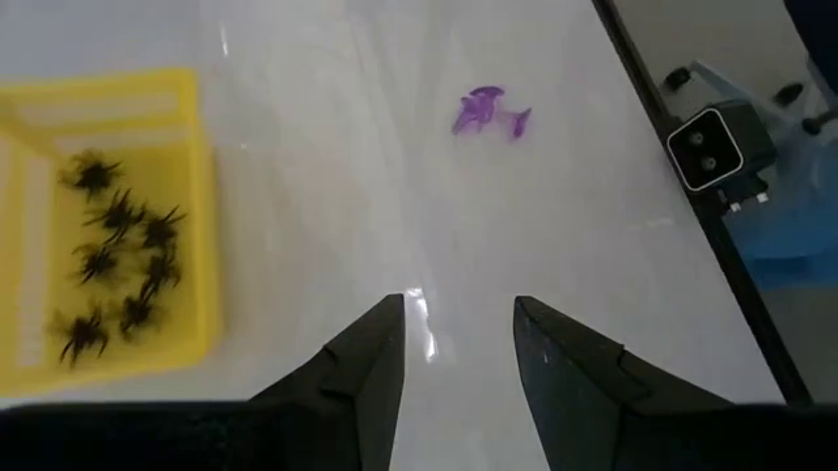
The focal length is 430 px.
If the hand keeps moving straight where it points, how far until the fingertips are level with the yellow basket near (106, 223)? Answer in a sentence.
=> Ignoring sideways offset, the yellow basket near (106, 223) is ahead of the fingertips along the gripper's pointing direction by 5.3 in.
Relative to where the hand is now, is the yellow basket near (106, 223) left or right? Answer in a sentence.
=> Compared with the jaws, the yellow basket near (106, 223) is off to the left.
